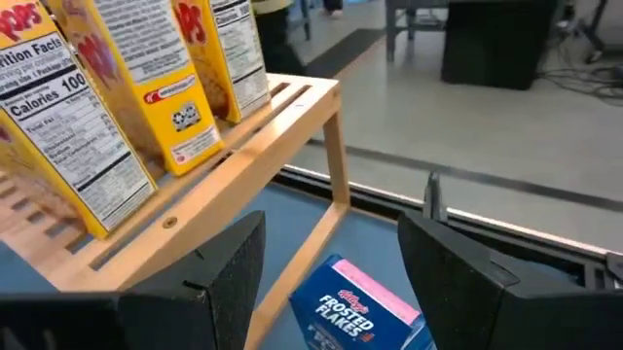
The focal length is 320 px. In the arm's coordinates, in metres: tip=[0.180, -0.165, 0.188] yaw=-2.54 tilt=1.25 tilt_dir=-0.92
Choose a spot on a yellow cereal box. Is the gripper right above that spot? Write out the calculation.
Yellow cereal box: pixel (217, 20)
Where the gripper would land: (352, 330)
Error right in the image ≈ -0.064 m
Error up in the image ≈ 0.140 m
Image right, in the arm's axes = (cos(yaw), sin(yaw)) = (cos(-2.54), sin(-2.54)) = (-0.824, -0.566)
Image up, in the arm's axes = (-sin(yaw), cos(yaw)) = (0.566, -0.824)
Move = error right × image right + error up × image up = -0.064 × (-0.824, -0.566) + 0.140 × (0.566, -0.824) = (0.132, -0.079) m
Goal = tip + move = (0.180, -0.165) + (0.132, -0.079) = (0.312, -0.244) m
Length of the move = √(0.132² + (-0.079)²) = 0.154 m
Lined up (within 0.02 m)? 0.154 ≥ 0.02, so no
